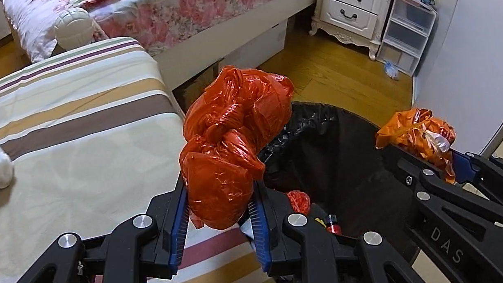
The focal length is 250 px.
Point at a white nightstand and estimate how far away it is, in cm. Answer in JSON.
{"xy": [353, 3], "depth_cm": 138.7}
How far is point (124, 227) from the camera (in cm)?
7.1
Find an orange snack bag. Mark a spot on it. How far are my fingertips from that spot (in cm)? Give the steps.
Where the fingertips would meet: pixel (218, 176), depth ≈ 13.1 cm
Orange snack bag: pixel (236, 115), depth ≈ 9.9 cm
Forward = object depth - fingertip depth = 9.9 - 13.1 = -3.2 cm
Right of the fingertips ≈ 0.7 cm
Down from the fingertips ≈ -3.3 cm
Total distance = sqrt(forward^2 + right^2 + down^2) = sqrt((-3.2)^2 + 0.7^2 + (-3.3)^2) = 4.6 cm
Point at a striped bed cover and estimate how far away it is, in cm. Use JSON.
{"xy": [88, 123], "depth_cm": 21.2}
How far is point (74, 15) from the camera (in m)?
0.430
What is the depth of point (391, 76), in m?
1.368
